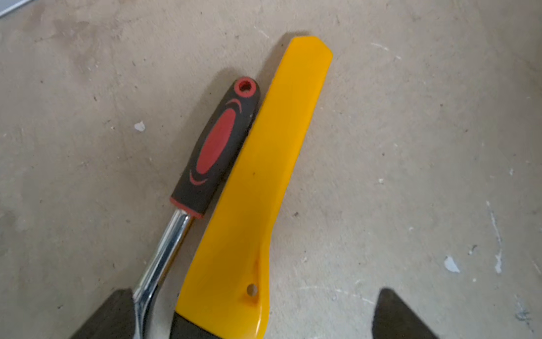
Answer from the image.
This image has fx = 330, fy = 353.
Input: Tell me how far it is between the art knife located at (x=248, y=200) and the ratchet located at (x=216, y=143).
Output: Approximately 0.028 m
Input: Is the ratchet located at (x=216, y=143) less than 0.35 m out from the lens? Reply YES or NO.
Output: YES
Input: From where this photo was taken, how far away is the art knife located at (x=248, y=200)?
Output: Approximately 0.154 m
